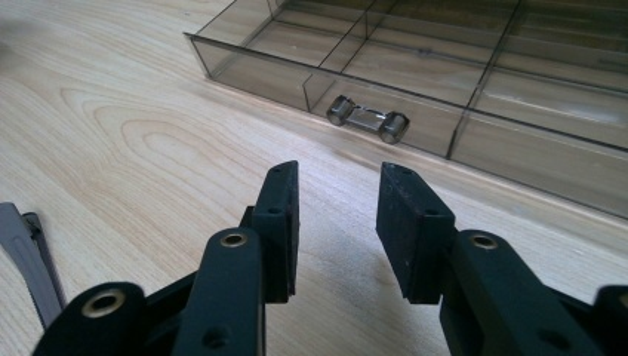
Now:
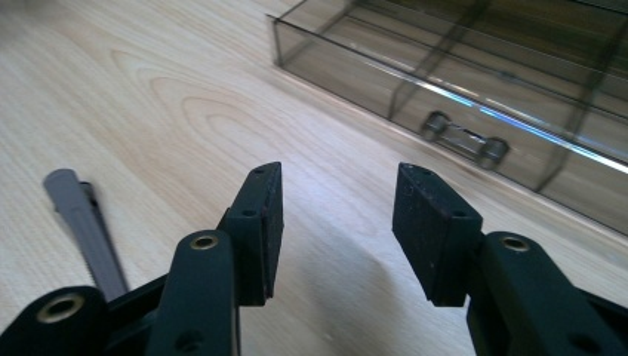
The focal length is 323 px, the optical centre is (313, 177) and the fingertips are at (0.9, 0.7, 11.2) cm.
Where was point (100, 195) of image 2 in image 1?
[44, 222]
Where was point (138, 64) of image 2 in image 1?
[84, 98]
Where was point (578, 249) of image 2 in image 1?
[484, 207]
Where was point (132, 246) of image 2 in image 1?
[70, 264]
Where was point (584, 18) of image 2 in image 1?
out of view
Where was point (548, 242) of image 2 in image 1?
[459, 205]
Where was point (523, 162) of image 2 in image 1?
[431, 131]
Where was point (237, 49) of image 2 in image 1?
[174, 69]
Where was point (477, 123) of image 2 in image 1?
[379, 101]
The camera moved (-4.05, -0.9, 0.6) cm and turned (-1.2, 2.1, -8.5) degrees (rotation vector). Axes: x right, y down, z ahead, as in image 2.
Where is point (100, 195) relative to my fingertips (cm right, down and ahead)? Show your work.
Same point in image 1: (44, 222)
Lens distortion: small
Corrected for the turn = (44, 222) rotated by (1.2, -2.1, 8.5) degrees = (20, 174)
Disparity in x = 20 - 100 = -80 px
Pixels from centre = 20 - 313 = -293 px
Depth = (focal length * move right - pixels from centre * move ahead) / disparity = (323 * (-4.05) - (-293) * 0.6) / (-80) = (-1308.15 - (-175.8)) / (-80) = -1132.35 / (-80) = 14.2 cm
Right of the camera = (x - centre x) * depth / focal length = (100 - 313) * 14.2 / 323 = -9.4 cm
Down from the camera = (y - centre y) * depth / focal length = (195 - 177) * 14.2 / 323 = 0.8 cm
From the fingertips = (right, down, depth) - fingertips = (-9.4, 0.8, 14.2) - (0.9, 0.7, 11.2) = (-10.3, 0.1, 3.0) cm
If I closed now, would that point be between the fingertips? no
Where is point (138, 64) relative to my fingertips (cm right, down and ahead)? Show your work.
Same point in image 1: (84, 98)
Lens distortion: small
Corrected for the turn = (84, 98) rotated by (1.2, -2.1, 8.5) degrees = (80, 54)
Disparity in x = 80 - 138 = -58 px
Pixels from centre = 80 - 313 = -233 px
Depth = (focal length * move right - pixels from centre * move ahead) / disparity = (323 * (-4.05) - (-233) * 0.6) / (-58) = (-1308.15 - (-139.8)) / (-58) = -1168.35 / (-58) = 20.1 cm
Right of the camera = (x - centre x) * depth / focal length = (138 - 313) * 20.1 / 323 = -10.9 cm
Down from the camera = (y - centre y) * depth / focal length = (64 - 177) * 20.1 / 323 = -7.0 cm
From the fingertips = (right, down, depth) - fingertips = (-10.9, -7.0, 20.1) - (0.9, 0.7, 11.2) = (-11.8, -7.7, 8.9) cm
If I closed now, would that point be between the fingertips? no
